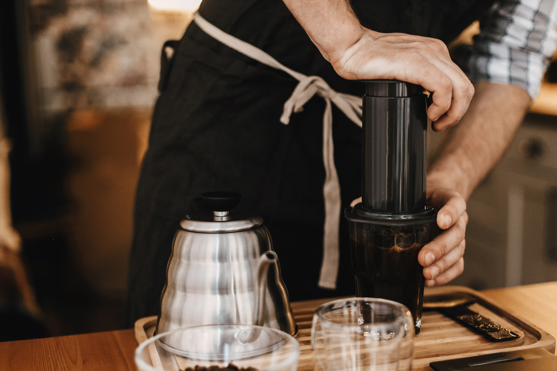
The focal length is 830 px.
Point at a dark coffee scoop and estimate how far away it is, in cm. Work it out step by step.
Position in the image: (468, 314)
Opposite edges: (428, 296), (513, 339)
Size in pixels = sqrt((513 - 428)^2 + (339 - 296)^2) = 95 px
Actual size: about 10.7 cm
Depth = focal length * actual size / size in pixels = 830 * 10.7 / 95 = 93.5 cm
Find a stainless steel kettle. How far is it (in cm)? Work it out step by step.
Position in the image: (223, 271)
Opposite edges: (201, 197), (244, 323)
Size in pixels = sqrt((244 - 201)^2 + (323 - 197)^2) = 133 px
Actual size: about 13.0 cm
Depth = focal length * actual size / size in pixels = 830 * 13.0 / 133 = 81.1 cm
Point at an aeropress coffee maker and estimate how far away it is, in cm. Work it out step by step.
Position in the image: (391, 195)
Opposite edges: (394, 79), (416, 331)
Size in pixels = sqrt((416 - 394)^2 + (331 - 79)^2) = 253 px
Actual size: about 25.0 cm
Depth = focal length * actual size / size in pixels = 830 * 25.0 / 253 = 82.0 cm
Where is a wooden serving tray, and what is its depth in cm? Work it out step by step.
Position in the image: (429, 336)
Opposite edges: (135, 329), (553, 339)
Size in pixels = sqrt((553 - 135)^2 + (339 - 329)^2) = 418 px
Actual size: about 44.1 cm
Depth = focal length * actual size / size in pixels = 830 * 44.1 / 418 = 87.6 cm
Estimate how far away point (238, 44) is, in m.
1.101
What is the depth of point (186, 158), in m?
1.136
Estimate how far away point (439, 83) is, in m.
0.802
